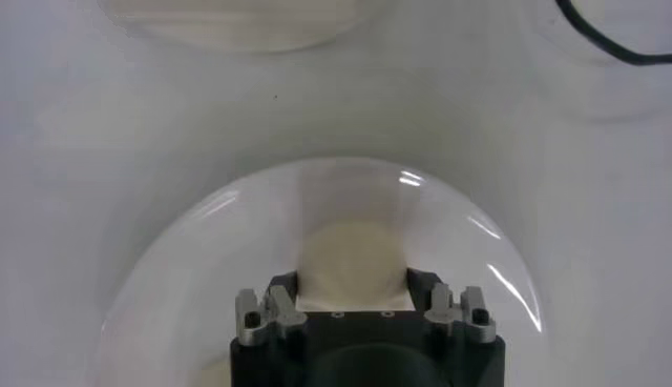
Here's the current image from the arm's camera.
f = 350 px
[request] Along the viewing direction, how far away is the point at column 179, row 207? I need it in millimeters. Return JSON.
[reply] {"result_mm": 240}
[request] Pick the nearer of the point at column 150, row 77 and the point at column 534, row 231. Return JSON.
[reply] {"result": "point at column 150, row 77"}
[request] Need depth of the point at column 652, row 92 from the camera. I need it in millimeters. Return JSON.
[reply] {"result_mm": 297}
